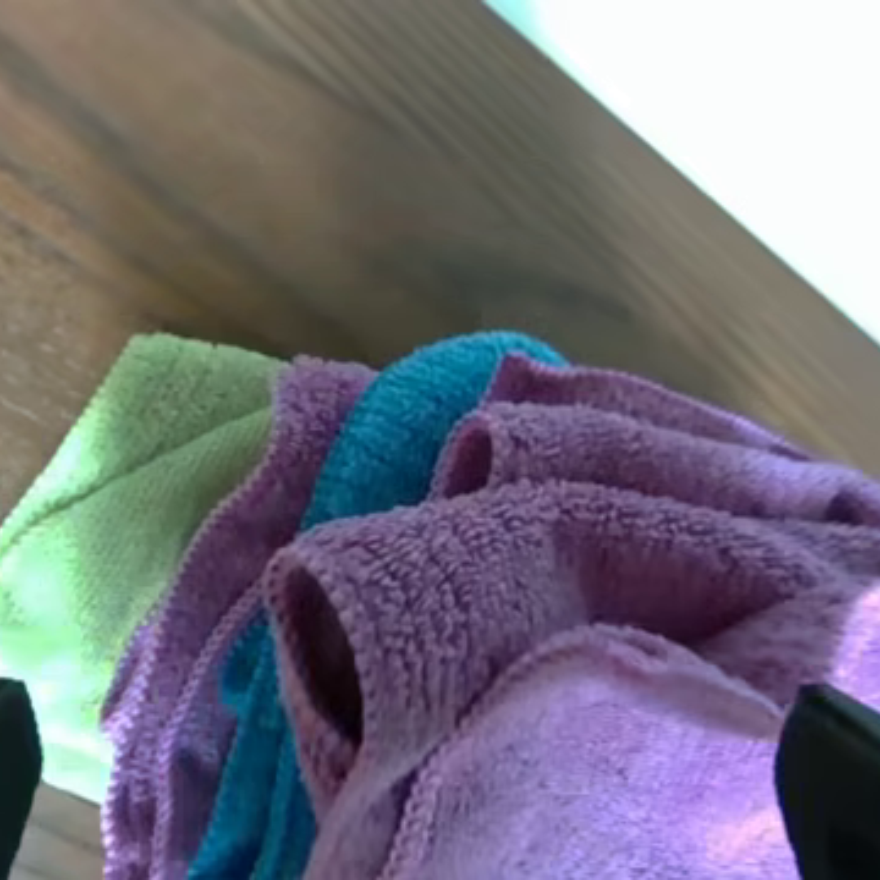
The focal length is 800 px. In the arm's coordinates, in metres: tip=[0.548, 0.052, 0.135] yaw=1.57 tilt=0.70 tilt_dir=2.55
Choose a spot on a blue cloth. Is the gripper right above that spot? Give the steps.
Blue cloth: pixel (429, 389)
Where the gripper would land: (332, 690)
Gap right in the image: about 0.028 m
Gap up in the image: about 0.050 m
Image right, in the arm's axes = (cos(yaw), sin(yaw)) = (cos(1.57), sin(1.57)) = (0.001, 1.000)
Image up, in the arm's axes = (-sin(yaw), cos(yaw)) = (-1.000, 0.001)
Move = gap right * image right + gap up * image up = 0.028 * (0.001, 1.000) + 0.050 * (-1.000, 0.001) = (-0.050, 0.028) m
Target = tip + move = (0.548, 0.052) + (-0.050, 0.028) = (0.498, 0.080) m
Distance to move = sqrt((-0.050)^2 + 0.028^2) = 0.057 m
Lined up (within 0.02 m)? 0.057 >= 0.02, so no
